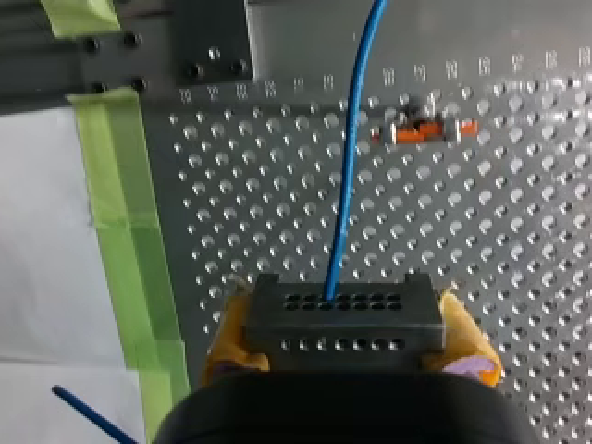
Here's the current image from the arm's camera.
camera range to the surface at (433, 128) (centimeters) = 21.1
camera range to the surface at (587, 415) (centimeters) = 38.8
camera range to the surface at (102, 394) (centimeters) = 46.8
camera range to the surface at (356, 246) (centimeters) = 39.6
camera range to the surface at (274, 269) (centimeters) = 40.9
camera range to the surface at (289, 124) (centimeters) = 38.2
